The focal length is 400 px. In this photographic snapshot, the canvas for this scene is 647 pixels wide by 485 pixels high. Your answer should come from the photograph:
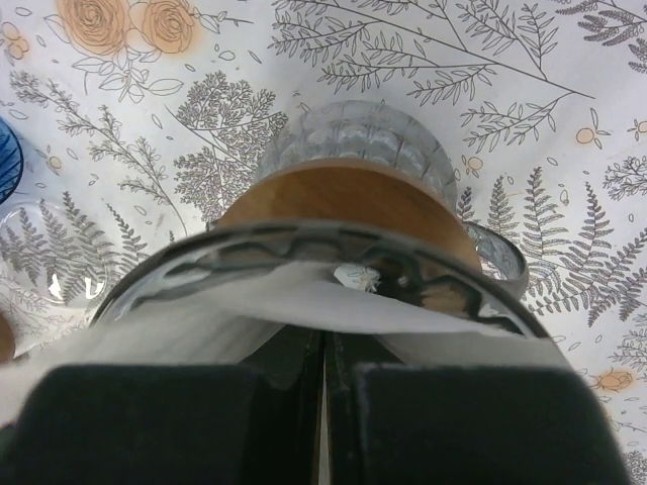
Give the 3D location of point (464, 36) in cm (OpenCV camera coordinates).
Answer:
(6.7, -10.3, 19.2)

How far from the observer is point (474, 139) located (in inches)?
8.36

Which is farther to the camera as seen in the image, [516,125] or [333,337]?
[516,125]

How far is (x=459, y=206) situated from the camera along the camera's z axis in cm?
22.9

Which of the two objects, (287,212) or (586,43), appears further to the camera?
(586,43)

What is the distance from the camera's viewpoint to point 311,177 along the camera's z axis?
0.120 metres

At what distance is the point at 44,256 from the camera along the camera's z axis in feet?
0.909

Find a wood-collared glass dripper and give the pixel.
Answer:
(344, 197)

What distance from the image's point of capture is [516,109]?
0.668ft

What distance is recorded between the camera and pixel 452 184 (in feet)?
0.722

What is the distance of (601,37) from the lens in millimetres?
186

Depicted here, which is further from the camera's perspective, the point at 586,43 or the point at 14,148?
the point at 14,148

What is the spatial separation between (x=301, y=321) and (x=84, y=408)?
0.074 m

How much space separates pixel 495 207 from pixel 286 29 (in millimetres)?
149

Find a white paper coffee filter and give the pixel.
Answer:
(334, 303)

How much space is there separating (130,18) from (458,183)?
0.197 metres

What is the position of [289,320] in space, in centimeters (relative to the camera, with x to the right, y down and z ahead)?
(-0.9, 1.8, 9.8)

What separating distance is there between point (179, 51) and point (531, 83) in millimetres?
184

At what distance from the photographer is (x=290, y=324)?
10.3 centimetres
